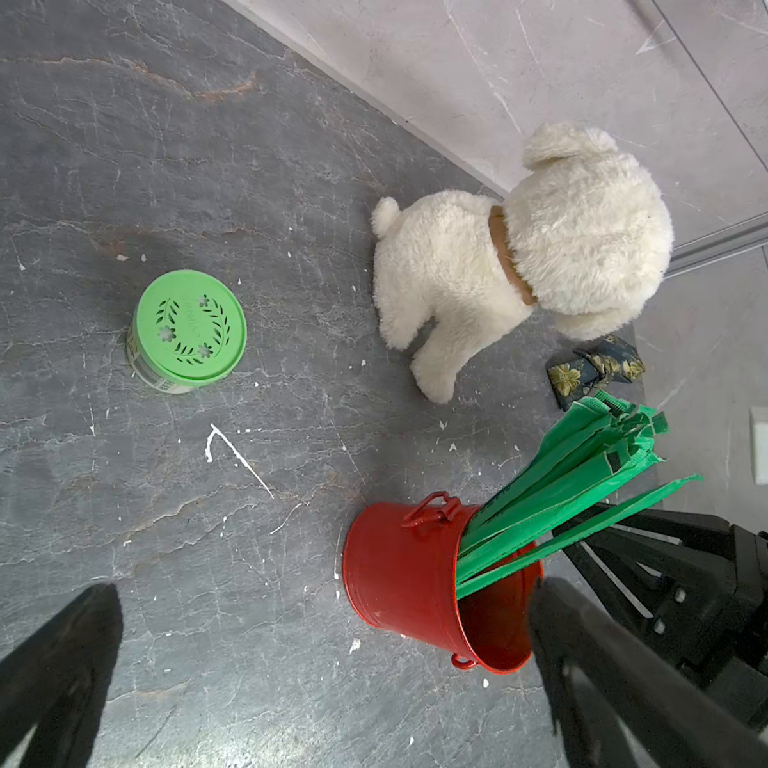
- the white plush dog at (585, 217) left or right of hand: Right.
- Vertical direction from the gripper axis to the white plush dog at (585, 217) in wrist view: Up.
- the green-lidded jar at (189, 324) lateral displacement from the jaws: 83 millimeters left.
